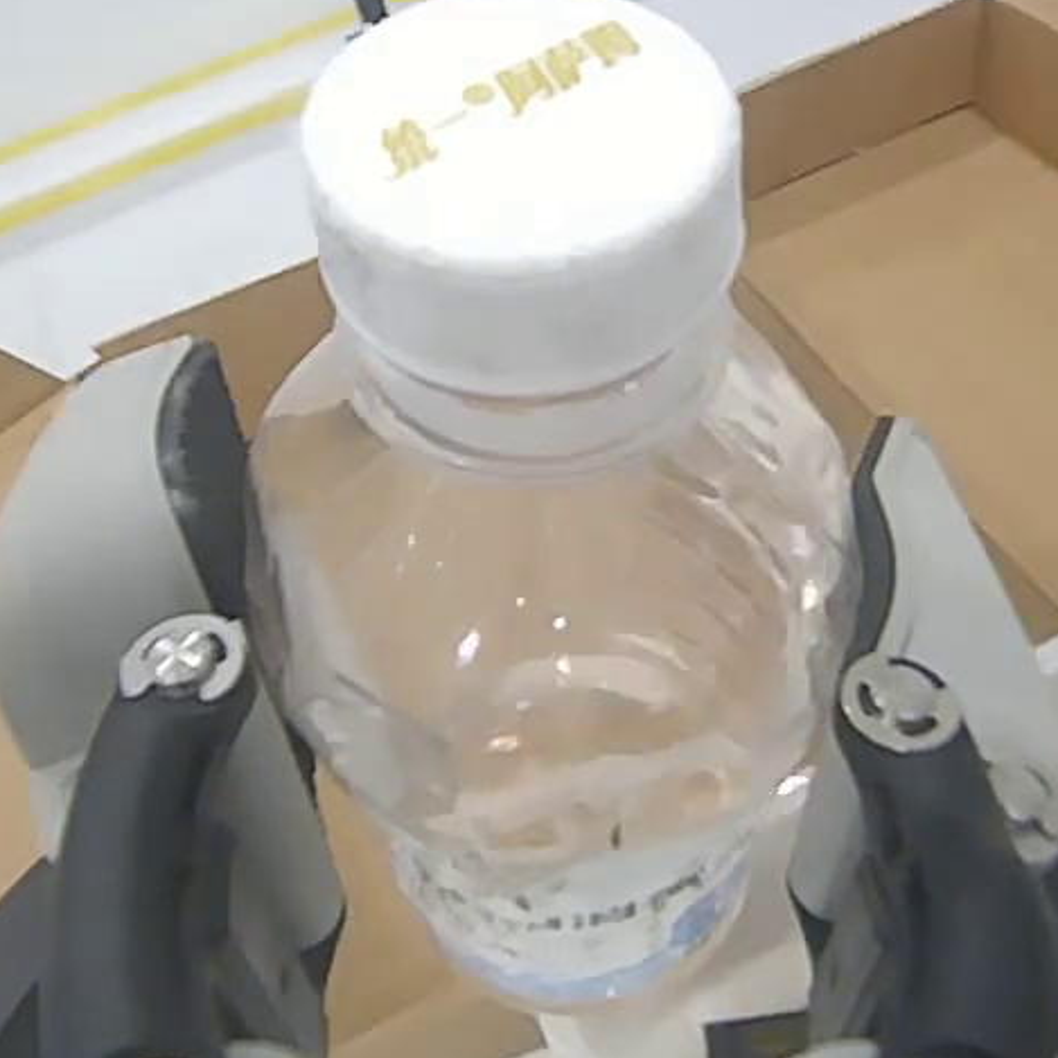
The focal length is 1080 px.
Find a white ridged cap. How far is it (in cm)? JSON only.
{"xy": [526, 161], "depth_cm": 8.3}
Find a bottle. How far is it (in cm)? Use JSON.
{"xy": [544, 501], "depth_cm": 10.0}
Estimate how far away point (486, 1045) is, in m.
0.31
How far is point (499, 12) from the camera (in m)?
0.09
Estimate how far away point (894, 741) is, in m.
0.09
